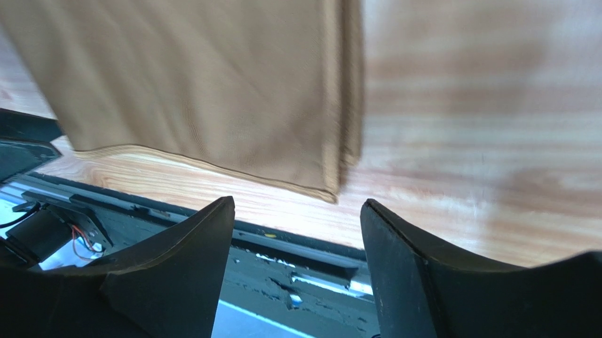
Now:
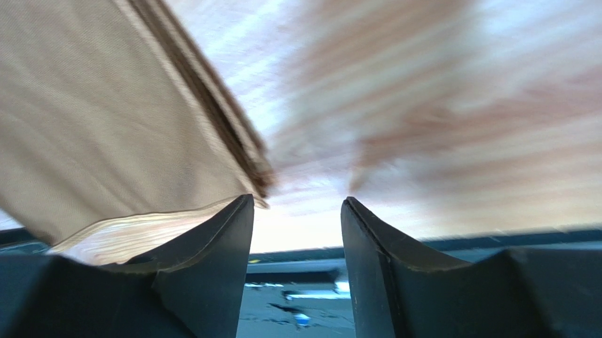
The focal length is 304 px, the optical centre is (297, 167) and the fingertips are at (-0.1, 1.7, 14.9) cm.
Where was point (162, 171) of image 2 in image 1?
[243, 133]
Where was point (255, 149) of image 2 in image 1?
[355, 147]
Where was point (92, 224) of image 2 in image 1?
[125, 145]
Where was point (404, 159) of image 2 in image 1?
[490, 204]
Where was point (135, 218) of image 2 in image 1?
[178, 158]
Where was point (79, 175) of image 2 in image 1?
[145, 98]
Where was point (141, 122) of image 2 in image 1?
[256, 87]
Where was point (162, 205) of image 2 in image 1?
[219, 160]
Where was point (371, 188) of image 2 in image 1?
[442, 215]
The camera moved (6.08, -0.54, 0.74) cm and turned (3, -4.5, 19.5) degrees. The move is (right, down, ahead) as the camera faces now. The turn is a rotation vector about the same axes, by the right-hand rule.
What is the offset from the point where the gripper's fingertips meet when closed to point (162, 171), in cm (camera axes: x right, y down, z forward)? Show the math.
Match in image 1: (243, 133)
Lens distortion: small
Corrected for the turn = (243, 133) rotated by (-3, 4.5, -19.5) degrees = (262, 165)
Parallax in x = 262 - 162 = 100 px
Pixels from centre = 262 - 297 = -35 px
Depth = (focal length * move right - pixels from centre * move ahead) / parallax = (304 * 6.08 - (-35) * 0.74) / 100 = (1848.32 - (-25.9)) / 100 = 1874.22 / 100 = 18.7 cm
Right of the camera = (x - centre x) * depth / focal length = (162 - 297) * 18.7 / 304 = -8.3 cm
Down from the camera = (y - centre y) * depth / focal length = (171 - 167) * 18.7 / 304 = 0.2 cm
From the fingertips = (right, down, depth) - fingertips = (-8.3, 0.2, 18.7) - (-0.1, 1.7, 14.9) = (-8.2, -1.5, 3.8) cm
Between the fingers? no
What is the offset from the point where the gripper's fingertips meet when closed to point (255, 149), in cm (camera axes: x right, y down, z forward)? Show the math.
Match in image 1: (355, 147)
Lens distortion: small
Corrected for the turn = (355, 147) rotated by (-3, 4.5, -19.5) degrees = (372, 140)
Parallax in x = 372 - 255 = 117 px
Pixels from centre = 372 - 297 = 75 px
Depth = (focal length * move right - pixels from centre * move ahead) / parallax = (304 * 6.08 - 75 * 0.74) / 117 = (1848.32 - 55.5) / 117 = 1792.82 / 117 = 15.3 cm
Right of the camera = (x - centre x) * depth / focal length = (255 - 297) * 15.3 / 304 = -2.1 cm
Down from the camera = (y - centre y) * depth / focal length = (149 - 167) * 15.3 / 304 = -0.9 cm
From the fingertips = (right, down, depth) - fingertips = (-2.1, -0.9, 15.3) - (-0.1, 1.7, 14.9) = (-2.0, -2.6, 0.4) cm
Between the fingers? no
